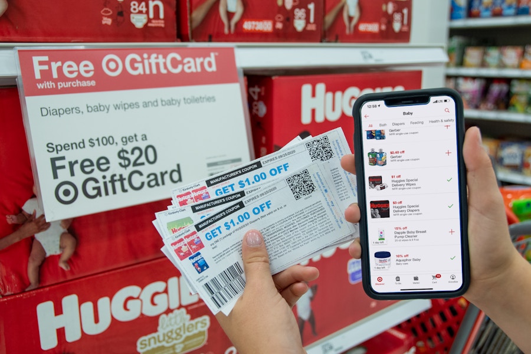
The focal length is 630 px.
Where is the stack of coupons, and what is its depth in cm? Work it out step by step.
Pixel: (264, 206)
Endpoints: (172, 261), (344, 170)
Size in pixels = √((344 - 172)² + (261 - 170)²) = 195 px
Real size ≈ 14.4 cm
Distance = focal length · real size / size in pixels = 630 · 14.4 / 195 = 46.5 cm
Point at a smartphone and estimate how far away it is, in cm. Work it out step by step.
Pixel: (412, 193)
Endpoints: (407, 92), (418, 297)
Size in pixels = √((418 - 407)² + (297 - 92)²) = 205 px
Real size ≈ 15.8 cm
Distance = focal length · real size / size in pixels = 630 · 15.8 / 205 = 48.6 cm
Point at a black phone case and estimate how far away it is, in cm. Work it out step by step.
Pixel: (363, 182)
Endpoints: (405, 91), (416, 297)
Size in pixels = √((416 - 405)² + (297 - 91)²) = 206 px
Real size ≈ 15.7 cm
Distance = focal length · real size / size in pixels = 630 · 15.7 / 206 = 48.0 cm
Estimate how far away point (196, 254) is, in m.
0.449
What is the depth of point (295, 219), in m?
0.475
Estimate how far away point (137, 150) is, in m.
0.499
